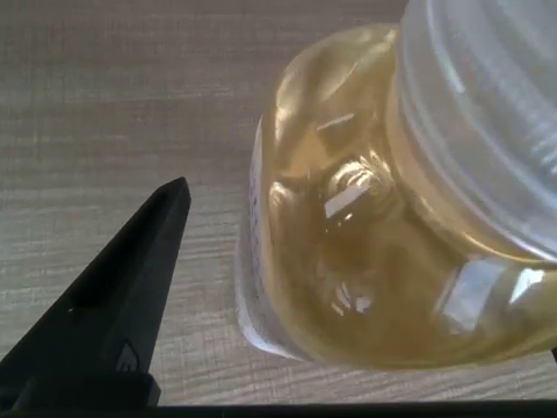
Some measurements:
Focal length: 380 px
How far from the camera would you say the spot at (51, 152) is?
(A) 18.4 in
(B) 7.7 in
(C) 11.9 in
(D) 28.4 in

(B)

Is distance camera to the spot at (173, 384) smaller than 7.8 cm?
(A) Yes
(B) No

(B)

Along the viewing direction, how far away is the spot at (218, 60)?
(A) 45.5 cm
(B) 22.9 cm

(B)

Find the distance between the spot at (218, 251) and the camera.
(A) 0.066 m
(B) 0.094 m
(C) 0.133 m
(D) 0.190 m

(D)

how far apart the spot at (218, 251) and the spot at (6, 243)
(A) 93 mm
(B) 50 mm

(A)

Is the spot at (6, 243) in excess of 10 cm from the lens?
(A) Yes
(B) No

(A)

